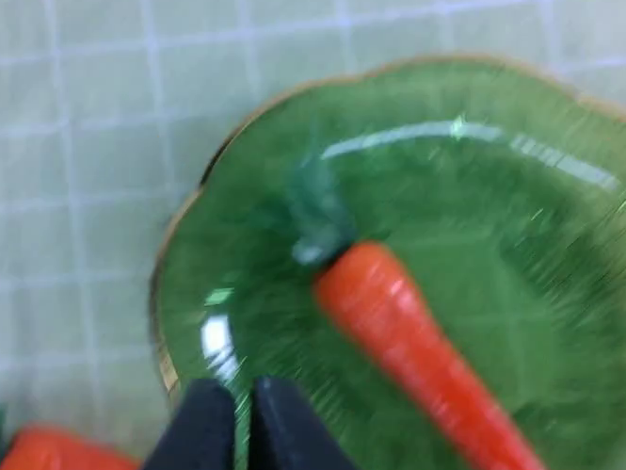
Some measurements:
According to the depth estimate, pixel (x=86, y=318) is 38.5 cm from the camera.
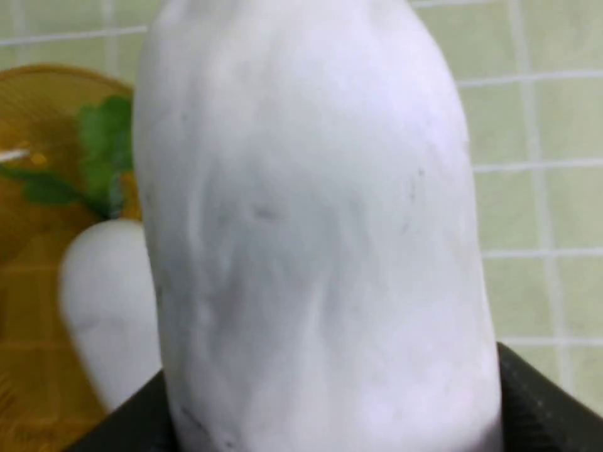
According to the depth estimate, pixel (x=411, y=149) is 8.3 cm from the camera.
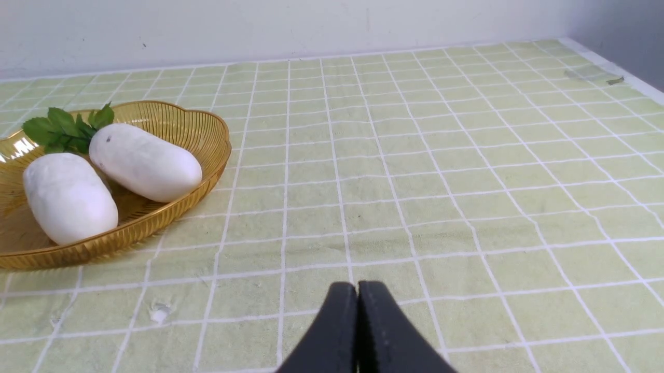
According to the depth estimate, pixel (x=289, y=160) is 48.3 cm from the camera.
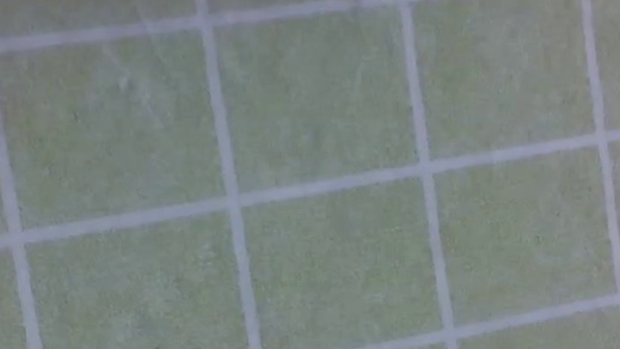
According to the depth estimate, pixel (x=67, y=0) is 22.7 cm from the camera.
